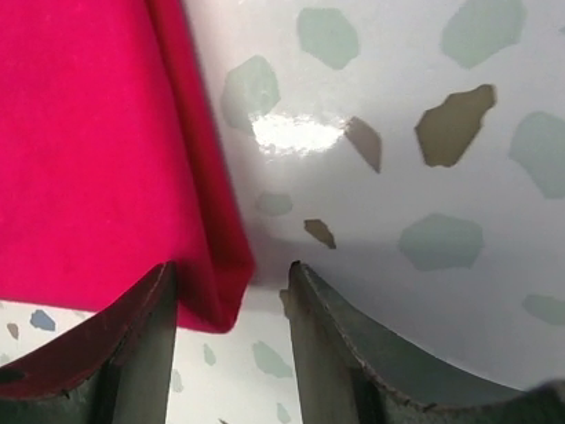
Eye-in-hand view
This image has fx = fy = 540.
1. Does the surface at <251, 423> or the surface at <539, 141> sit farther from the camera?
I'd go with the surface at <251, 423>.
2. Give me the depth of the surface at <558, 222>. Use centimeters.
Estimated at 11.5 centimeters.
3. Does the surface at <305, 80> or the surface at <3, 375> sit farther from the camera?
I think the surface at <305, 80>.
4. The surface at <124, 14> — depth in centimeters?
Depth: 12.8 centimeters.
